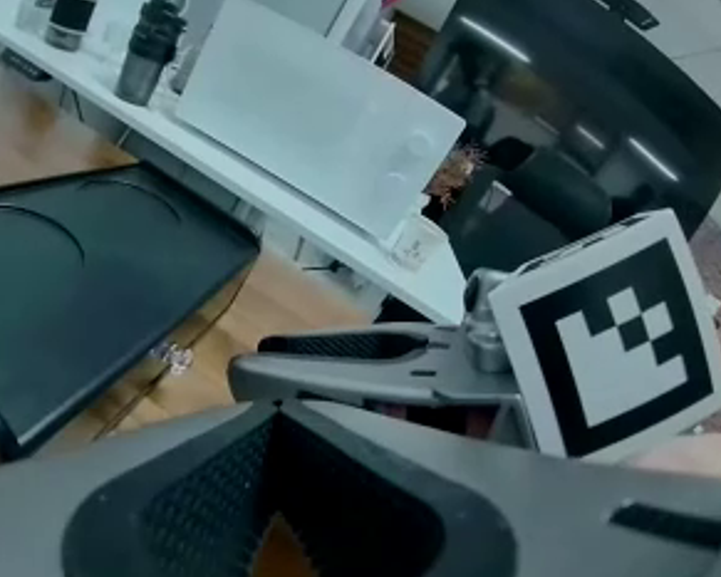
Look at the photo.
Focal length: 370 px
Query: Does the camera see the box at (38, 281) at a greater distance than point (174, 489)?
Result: yes
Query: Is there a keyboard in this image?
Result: no
